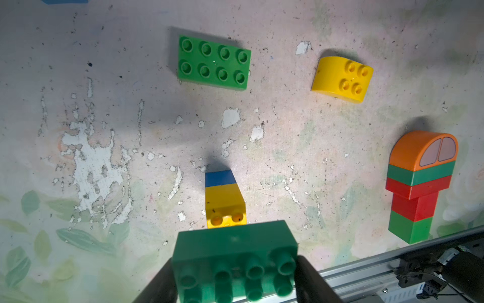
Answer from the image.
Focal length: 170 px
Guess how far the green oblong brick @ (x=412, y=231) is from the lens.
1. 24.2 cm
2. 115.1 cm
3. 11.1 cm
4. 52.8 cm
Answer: 1
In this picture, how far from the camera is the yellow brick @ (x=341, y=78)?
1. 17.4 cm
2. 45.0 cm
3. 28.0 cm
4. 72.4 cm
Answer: 1
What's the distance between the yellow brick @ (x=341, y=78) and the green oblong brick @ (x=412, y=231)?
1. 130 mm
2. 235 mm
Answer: 2
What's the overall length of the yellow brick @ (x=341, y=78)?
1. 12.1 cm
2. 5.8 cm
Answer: 2
